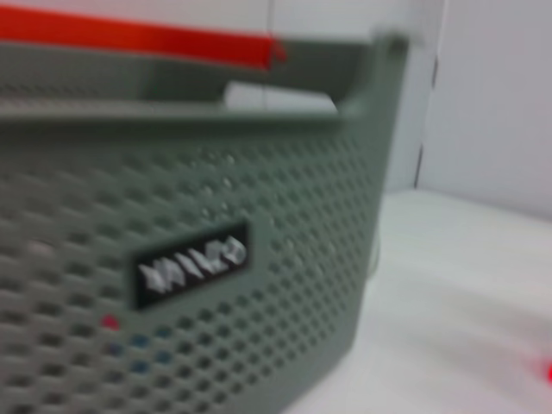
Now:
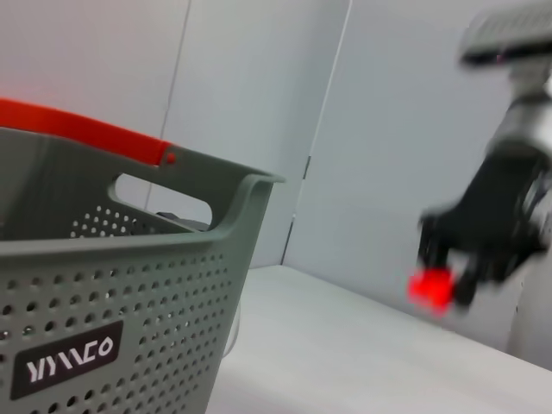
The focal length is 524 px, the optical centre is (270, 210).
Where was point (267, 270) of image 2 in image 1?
[400, 195]
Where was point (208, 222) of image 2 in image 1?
hidden
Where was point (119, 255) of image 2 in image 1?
[232, 133]
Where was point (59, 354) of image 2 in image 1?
[181, 259]
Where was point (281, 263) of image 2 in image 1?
[415, 186]
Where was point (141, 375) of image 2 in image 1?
[279, 288]
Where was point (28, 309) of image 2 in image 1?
[131, 198]
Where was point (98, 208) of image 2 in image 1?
hidden
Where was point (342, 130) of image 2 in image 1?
[474, 22]
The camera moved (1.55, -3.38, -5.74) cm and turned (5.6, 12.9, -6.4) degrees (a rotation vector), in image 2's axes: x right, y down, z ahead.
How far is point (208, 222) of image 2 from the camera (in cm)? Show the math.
Match in image 1: hidden, so can't triangulate
Depth ≈ 75.2 cm
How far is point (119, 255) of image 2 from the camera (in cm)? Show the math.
Match in image 1: (232, 133)
Lens distortion: small
Corrected for the turn = (232, 133) rotated by (-5.6, -12.9, 6.4) degrees = (117, 172)
Parallax in y = 172 - 255 = -83 px
Pixels from centre = 172 - 210 = -38 px
Depth = (focal length * move down - pixels from centre * move ahead) / parallax = (524 * (-3.38) - (-38) * (-5.74)) / (-83) = (-1771.12 - 218.12) / (-83) = -1989.24 / (-83) = 24.0 cm
